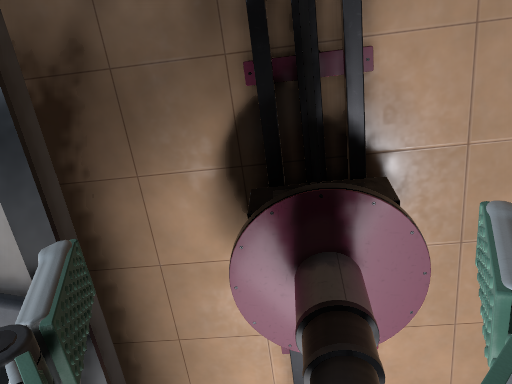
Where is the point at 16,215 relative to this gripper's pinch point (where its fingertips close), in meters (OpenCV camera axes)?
(-0.231, 0.001, 0.253)

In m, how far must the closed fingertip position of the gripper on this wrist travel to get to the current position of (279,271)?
0.889

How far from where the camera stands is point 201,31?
1.065 m

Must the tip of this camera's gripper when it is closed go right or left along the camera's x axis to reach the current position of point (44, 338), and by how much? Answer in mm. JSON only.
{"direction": "left", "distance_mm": 62}

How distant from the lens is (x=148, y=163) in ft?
3.994

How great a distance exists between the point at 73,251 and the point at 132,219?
3.883 ft

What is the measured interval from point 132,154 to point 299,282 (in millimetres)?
587

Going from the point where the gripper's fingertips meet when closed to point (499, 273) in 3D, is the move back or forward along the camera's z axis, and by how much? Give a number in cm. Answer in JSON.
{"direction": "back", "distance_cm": 4.8}

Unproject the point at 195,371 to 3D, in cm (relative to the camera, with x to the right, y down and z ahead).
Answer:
(-21.2, 63.0, 153.2)

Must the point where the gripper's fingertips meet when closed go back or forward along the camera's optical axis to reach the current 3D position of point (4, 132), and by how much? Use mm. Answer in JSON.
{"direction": "forward", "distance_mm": 219}

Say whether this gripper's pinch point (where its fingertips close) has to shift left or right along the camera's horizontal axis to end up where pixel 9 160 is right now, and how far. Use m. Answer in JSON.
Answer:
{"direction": "left", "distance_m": 0.224}

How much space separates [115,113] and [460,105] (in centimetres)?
89.3

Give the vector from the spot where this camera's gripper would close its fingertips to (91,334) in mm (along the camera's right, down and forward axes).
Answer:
(-183, 133, 312)

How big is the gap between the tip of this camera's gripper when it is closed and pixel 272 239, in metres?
0.843

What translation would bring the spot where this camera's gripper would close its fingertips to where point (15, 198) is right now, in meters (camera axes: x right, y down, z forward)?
(-0.228, -0.015, 0.245)

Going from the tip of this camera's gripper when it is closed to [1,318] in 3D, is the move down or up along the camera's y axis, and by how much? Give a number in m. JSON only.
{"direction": "down", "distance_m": 0.107}

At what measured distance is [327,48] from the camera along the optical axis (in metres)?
1.064

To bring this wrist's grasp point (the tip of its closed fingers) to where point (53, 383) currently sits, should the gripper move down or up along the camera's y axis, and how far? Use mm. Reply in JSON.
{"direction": "down", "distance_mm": 32}

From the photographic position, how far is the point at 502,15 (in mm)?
1012

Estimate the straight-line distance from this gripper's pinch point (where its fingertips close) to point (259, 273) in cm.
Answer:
89.5
